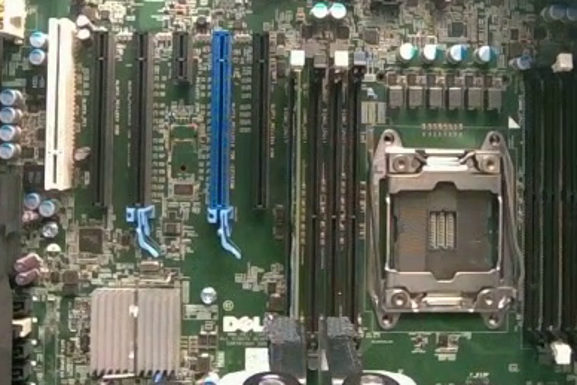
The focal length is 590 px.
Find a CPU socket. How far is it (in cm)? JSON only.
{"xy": [443, 231], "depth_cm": 30.7}
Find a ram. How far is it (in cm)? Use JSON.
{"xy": [298, 186], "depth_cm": 30.4}
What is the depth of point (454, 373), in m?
0.307
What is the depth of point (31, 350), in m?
0.302
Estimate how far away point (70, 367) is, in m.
0.302
